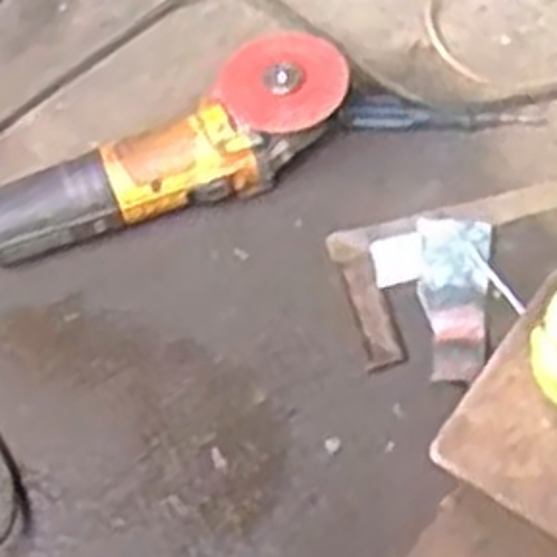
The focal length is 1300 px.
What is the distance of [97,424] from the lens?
0.912 m

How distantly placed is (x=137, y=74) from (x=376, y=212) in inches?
9.93

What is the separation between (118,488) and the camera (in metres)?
0.887

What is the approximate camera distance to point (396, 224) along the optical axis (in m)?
0.969

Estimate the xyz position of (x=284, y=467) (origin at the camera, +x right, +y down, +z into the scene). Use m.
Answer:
(0.005, 0.124, 0.882)

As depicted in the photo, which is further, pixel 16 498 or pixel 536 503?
pixel 16 498

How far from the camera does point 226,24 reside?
1.114 m

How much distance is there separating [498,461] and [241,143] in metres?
0.414

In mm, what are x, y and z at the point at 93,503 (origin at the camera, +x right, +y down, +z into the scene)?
(-119, 145, 883)

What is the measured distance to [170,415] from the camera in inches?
35.85

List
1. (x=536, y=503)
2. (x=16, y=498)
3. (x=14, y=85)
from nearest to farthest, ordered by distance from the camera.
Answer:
(x=536, y=503)
(x=16, y=498)
(x=14, y=85)

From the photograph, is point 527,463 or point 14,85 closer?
point 527,463

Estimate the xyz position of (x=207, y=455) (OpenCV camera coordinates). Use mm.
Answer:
(-46, 117, 893)

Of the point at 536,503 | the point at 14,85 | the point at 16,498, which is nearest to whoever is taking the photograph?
the point at 536,503

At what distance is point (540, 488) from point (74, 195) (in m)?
0.471

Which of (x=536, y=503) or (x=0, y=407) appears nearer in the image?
(x=536, y=503)

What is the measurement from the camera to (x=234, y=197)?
97.4cm

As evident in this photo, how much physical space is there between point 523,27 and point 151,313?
1.294ft

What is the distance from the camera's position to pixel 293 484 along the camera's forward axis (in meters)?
0.876

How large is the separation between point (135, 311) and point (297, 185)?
153 mm

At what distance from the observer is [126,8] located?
112.0cm

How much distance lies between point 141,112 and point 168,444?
0.300 metres

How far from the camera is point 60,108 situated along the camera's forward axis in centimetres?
106.5
